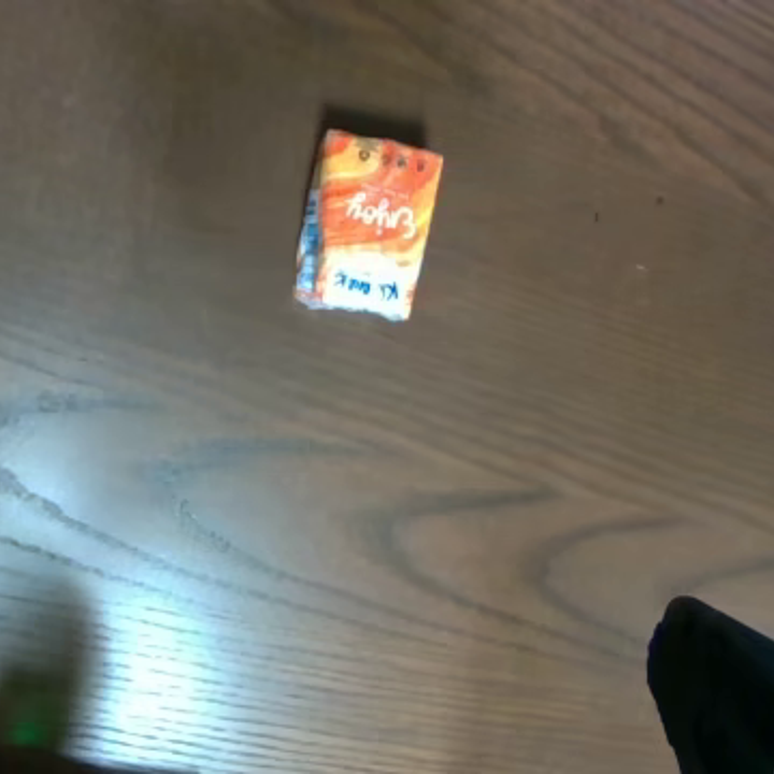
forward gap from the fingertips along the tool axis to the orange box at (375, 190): 23 cm.
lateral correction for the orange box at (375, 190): Right.
